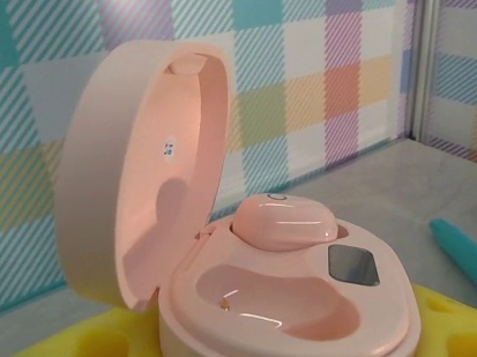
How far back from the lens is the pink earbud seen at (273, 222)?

Roughly 8 cm

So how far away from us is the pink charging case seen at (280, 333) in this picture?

Roughly 6 cm

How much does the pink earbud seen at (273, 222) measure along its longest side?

Roughly 2 cm

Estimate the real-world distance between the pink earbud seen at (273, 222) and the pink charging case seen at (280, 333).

Roughly 3 cm

